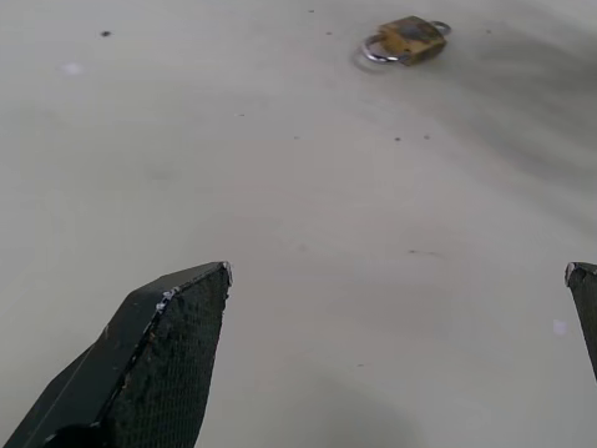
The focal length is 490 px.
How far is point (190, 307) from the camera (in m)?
0.080
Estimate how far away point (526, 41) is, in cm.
23.8
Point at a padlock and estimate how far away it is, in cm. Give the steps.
Pixel: (406, 39)
Edges: (365, 41), (446, 41)
Span in pixels = 446 − 365 = 81 px
Real span ≈ 3.9 cm
Depth = focal length × real span / span in pixels = 490 × 3.9 / 81 = 23.6 cm
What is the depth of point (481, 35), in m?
0.235
